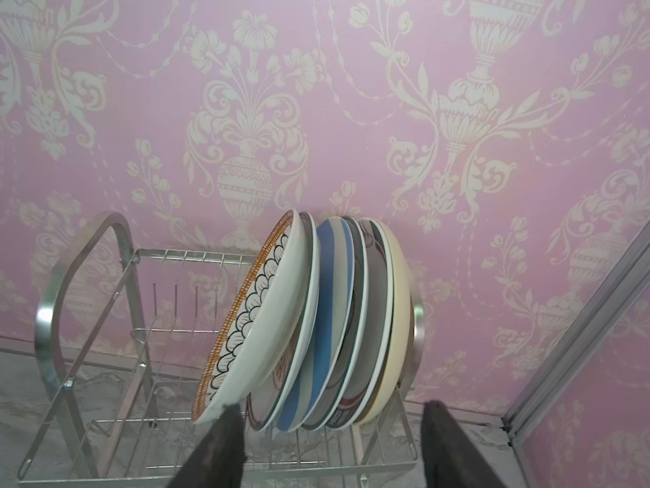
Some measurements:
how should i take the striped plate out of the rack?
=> grip it by the rim and lift it straight up slowly so it doesn't knock the dishes on either side.
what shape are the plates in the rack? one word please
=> round
Estimate how far from the lens the spot near (x=259, y=318) is.
=> 24.2 centimeters
Depth reading at the spot at (x=141, y=361)?
=> 51.8 centimeters
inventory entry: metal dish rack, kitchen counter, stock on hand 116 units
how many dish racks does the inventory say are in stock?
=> 116 units
If I'm looking through this camera, how far away is the spot at (x=334, y=207)?
=> 51.3 centimeters
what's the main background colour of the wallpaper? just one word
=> pink
